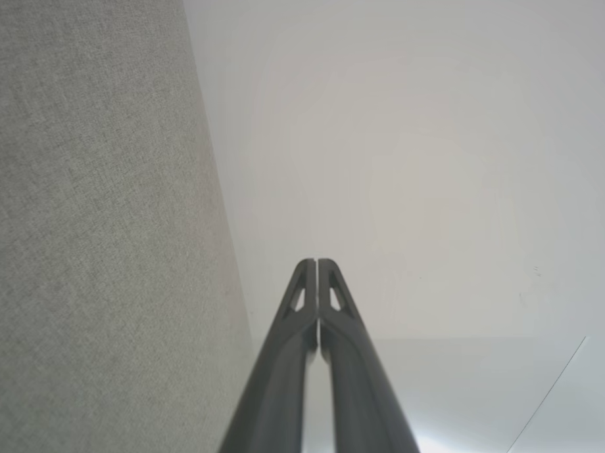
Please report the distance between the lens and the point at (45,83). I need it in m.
0.162 metres.
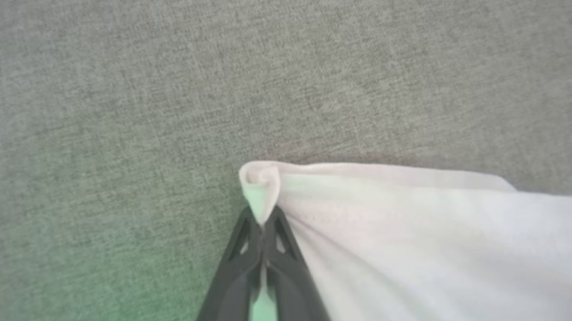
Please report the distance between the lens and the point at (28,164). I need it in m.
0.095 metres.
